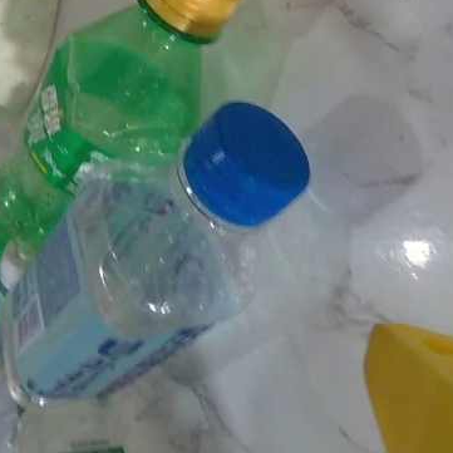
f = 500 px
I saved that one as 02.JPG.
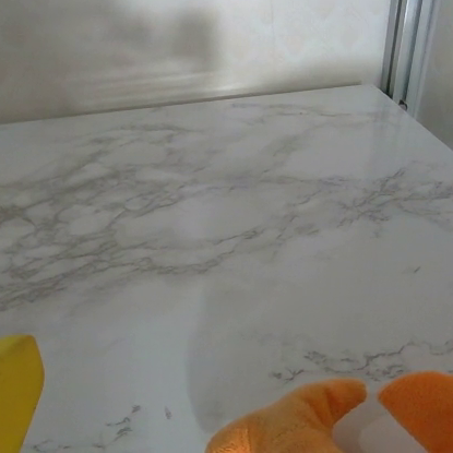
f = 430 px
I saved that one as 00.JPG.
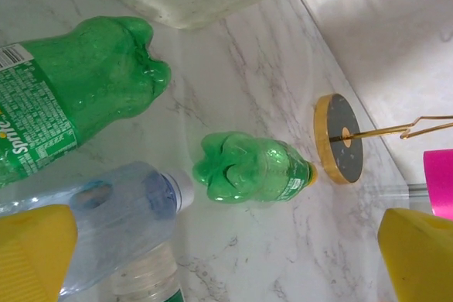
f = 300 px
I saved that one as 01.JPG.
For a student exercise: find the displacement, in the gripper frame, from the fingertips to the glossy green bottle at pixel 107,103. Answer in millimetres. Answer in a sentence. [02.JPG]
In gripper coordinates, the offset from the fingertips to the glossy green bottle at pixel 107,103 is 22 millimetres left, 19 millimetres up and 89 millimetres forward.

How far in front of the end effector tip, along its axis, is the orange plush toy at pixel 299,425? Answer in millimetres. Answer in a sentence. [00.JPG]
Along where the gripper points, the separation between its tips and the orange plush toy at pixel 299,425 is 40 millimetres.

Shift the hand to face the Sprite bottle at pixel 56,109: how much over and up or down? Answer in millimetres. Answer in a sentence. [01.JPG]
For a straight-on approach to the Sprite bottle at pixel 56,109, shift the end effector 78 millimetres left and 13 millimetres up.

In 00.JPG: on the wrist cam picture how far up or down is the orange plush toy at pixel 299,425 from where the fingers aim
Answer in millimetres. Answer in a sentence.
According to the wrist camera, the orange plush toy at pixel 299,425 sits relative to the claw's center line at 74 millimetres down.

